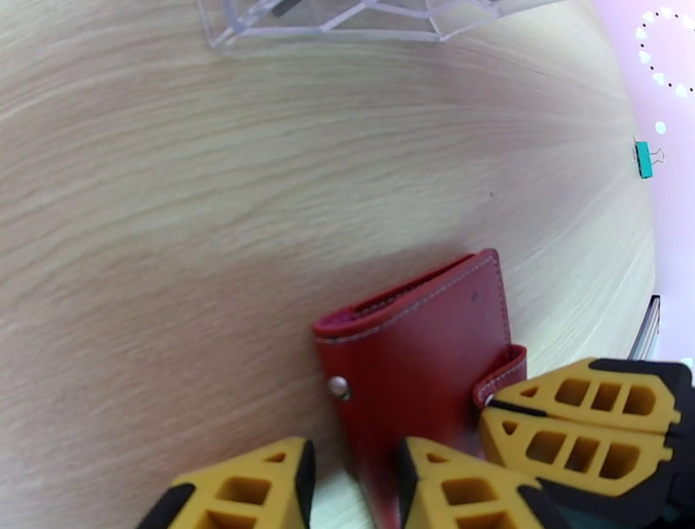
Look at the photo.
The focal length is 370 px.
Query: Which one is more distant from the lens: the point at (x=290, y=165) or the point at (x=460, y=135)?
Result: point at (x=460, y=135)
Query: Say which is nearer to the lens: the desk seen at (x=174, y=217) or the point at (x=352, y=114).
Result: desk seen at (x=174, y=217)
Query: Can you tell how far the point at (x=281, y=33) is from the camera (centimetres)?
Result: 8.5
Query: Guess how far the point at (x=202, y=13) is from the lens. Measure in centimetres.
Result: 7.3
Query: Give me the depth of the point at (x=266, y=274). Measure in centimetres.
Result: 8.8
